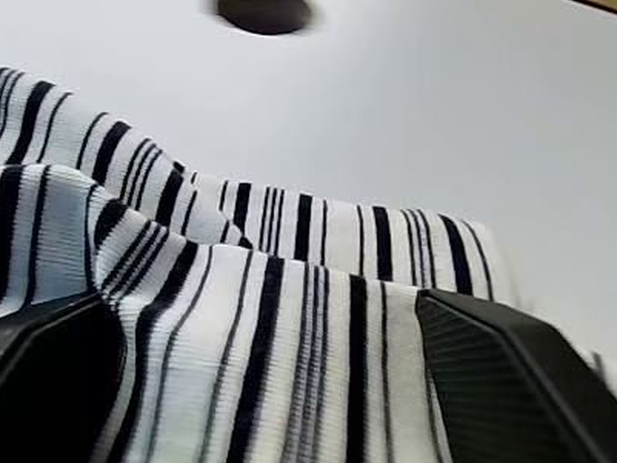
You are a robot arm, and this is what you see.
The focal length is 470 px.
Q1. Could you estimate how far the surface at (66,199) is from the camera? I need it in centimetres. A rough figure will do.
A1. Around 10cm

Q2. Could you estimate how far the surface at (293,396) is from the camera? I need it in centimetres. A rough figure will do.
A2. Around 9cm

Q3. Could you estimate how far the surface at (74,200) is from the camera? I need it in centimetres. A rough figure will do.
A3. Around 10cm

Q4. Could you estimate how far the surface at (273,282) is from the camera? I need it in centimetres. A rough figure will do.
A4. Around 10cm

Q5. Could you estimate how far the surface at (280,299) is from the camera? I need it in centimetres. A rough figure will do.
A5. Around 10cm

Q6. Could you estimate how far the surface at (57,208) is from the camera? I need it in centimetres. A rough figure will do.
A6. Around 10cm

